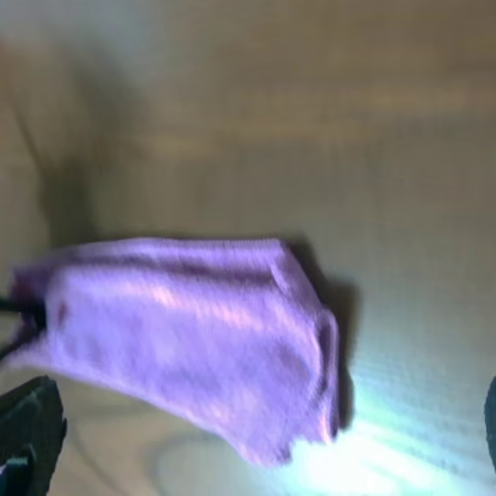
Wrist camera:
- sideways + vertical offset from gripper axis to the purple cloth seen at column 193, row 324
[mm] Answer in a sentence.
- In the end effector's frame, pointing the fingers straight at the purple cloth seen at column 193, row 324 calls for a shift of 49 millimeters to the left and 97 millimeters down.
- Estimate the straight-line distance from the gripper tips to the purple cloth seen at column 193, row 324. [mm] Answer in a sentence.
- The Euclidean distance from the gripper fingertips to the purple cloth seen at column 193, row 324 is 204 millimeters.
